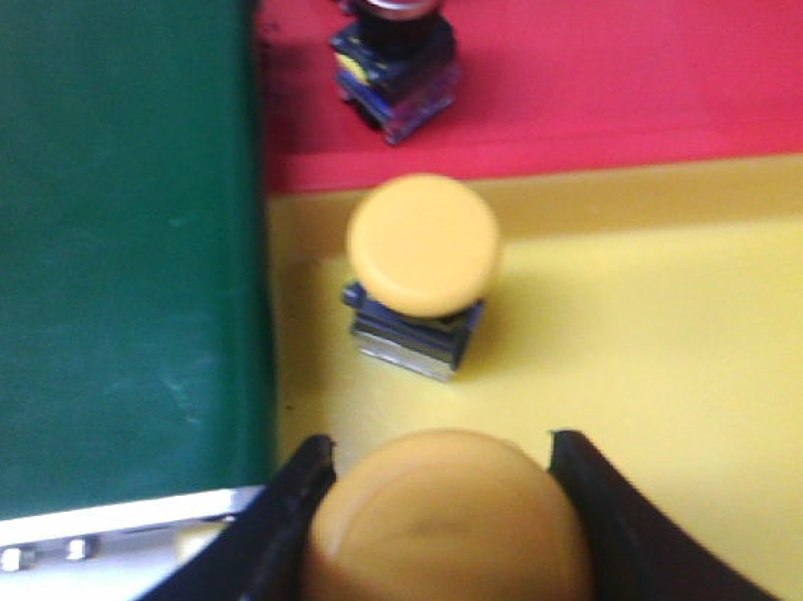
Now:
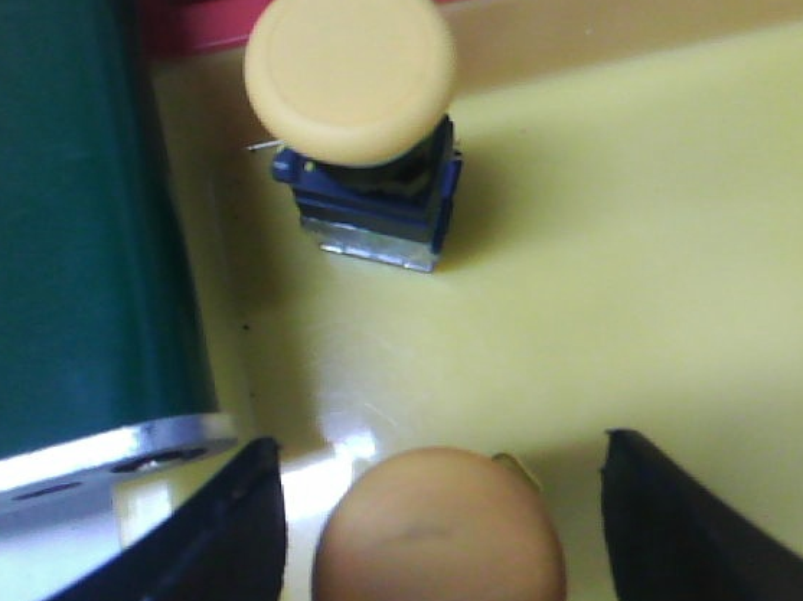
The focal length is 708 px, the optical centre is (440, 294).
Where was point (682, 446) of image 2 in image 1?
hidden
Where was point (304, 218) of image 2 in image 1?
[356, 330]
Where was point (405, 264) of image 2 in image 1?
[426, 373]
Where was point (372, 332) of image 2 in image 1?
[391, 424]
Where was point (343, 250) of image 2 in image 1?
[377, 354]
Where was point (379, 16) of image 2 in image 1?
[450, 214]
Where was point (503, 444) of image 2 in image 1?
hidden
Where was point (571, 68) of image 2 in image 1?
[574, 234]
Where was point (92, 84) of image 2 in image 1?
[235, 227]
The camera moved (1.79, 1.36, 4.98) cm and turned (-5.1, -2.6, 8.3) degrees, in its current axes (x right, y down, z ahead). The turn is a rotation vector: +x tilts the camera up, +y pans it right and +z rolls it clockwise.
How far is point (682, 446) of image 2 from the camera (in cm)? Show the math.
Match in image 1: hidden, so can't triangulate
Depth: about 18.6 cm
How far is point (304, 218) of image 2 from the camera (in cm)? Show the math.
Match in image 1: (356, 330)
Lens distortion: small
Corrected for the turn = (356, 330) rotated by (5.1, 2.6, -8.3) degrees = (390, 276)
Shift in x = 390 - 304 = 86 px
Pixels from centre = 390 - 440 = -50 px
Depth = (focal length * move right - pixels from centre * move ahead) / shift = (708 * 1.79 - (-50) * 4.98) / 86 = (1267.32 - (-249)) / 86 = 1516.32 / 86 = 17.6 cm
